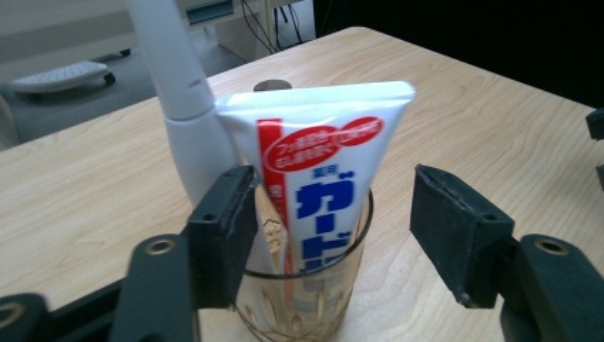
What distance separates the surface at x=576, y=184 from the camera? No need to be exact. About 0.27 metres.
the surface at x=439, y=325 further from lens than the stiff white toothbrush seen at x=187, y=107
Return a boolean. True
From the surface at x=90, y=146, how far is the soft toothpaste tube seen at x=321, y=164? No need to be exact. About 0.31 metres.
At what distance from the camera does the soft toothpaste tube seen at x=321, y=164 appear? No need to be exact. About 0.11 metres.
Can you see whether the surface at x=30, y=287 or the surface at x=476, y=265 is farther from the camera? The surface at x=30, y=287.
